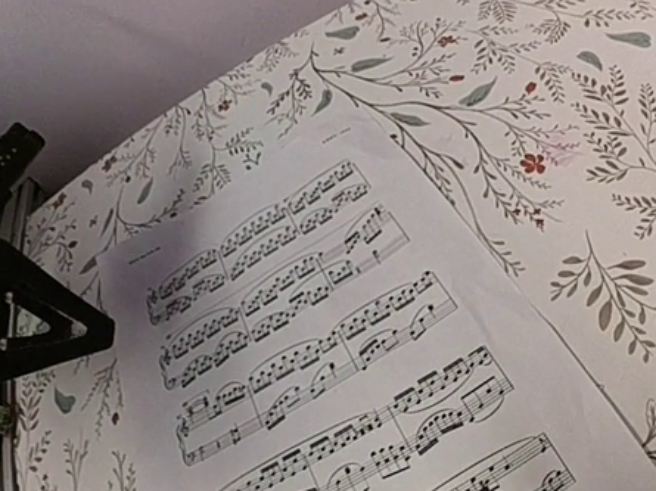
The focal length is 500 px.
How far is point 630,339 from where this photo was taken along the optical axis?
17.9 centimetres

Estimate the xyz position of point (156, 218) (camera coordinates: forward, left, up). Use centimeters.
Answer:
(34.6, 12.2, 1.9)

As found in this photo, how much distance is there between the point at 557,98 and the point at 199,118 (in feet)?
0.91

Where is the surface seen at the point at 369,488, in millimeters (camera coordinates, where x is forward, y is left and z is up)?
(189, -16, -99)

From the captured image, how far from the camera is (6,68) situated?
408mm

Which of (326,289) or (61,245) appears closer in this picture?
(326,289)

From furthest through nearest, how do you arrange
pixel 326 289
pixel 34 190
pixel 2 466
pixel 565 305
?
pixel 34 190
pixel 2 466
pixel 326 289
pixel 565 305

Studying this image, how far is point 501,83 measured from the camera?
0.29 metres

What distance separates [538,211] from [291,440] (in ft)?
0.53

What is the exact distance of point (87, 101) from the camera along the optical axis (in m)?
0.47

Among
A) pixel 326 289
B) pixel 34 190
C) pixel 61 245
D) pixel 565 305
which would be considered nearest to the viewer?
pixel 565 305

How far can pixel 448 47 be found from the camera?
33.1cm

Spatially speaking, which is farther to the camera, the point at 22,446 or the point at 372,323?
the point at 22,446

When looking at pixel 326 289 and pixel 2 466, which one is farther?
pixel 2 466

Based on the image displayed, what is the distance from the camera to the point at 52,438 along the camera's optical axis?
0.27 metres

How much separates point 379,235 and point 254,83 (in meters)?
0.21

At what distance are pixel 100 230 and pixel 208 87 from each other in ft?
0.52

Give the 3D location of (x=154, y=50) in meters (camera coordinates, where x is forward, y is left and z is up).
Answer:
(0.460, 0.175, 0.195)

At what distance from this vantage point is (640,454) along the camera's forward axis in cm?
15.3

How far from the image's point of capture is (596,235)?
0.21 m

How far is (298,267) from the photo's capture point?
10.60 inches

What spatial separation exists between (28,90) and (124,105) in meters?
0.10

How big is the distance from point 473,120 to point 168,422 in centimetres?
24.1
